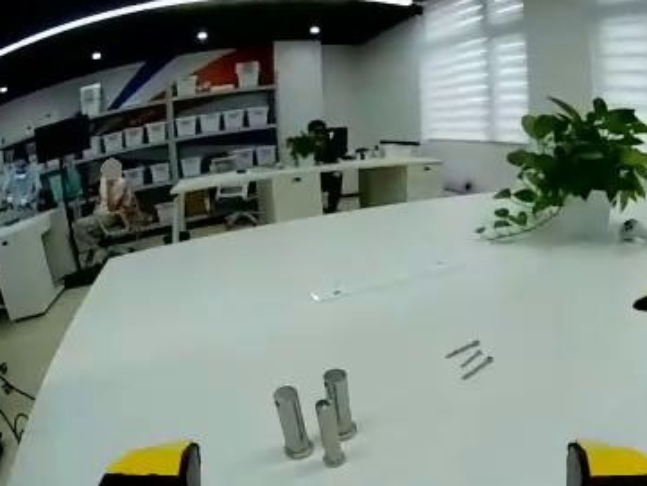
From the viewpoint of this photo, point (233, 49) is 516.8 centimeters away.
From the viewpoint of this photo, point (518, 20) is 269.0 centimeters away.
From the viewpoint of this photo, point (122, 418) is 34.0 centimeters away.
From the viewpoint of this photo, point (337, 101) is 582.7 centimeters away.
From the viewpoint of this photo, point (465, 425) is 29.3 centimeters away.
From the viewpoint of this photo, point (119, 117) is 468.6 centimeters away.
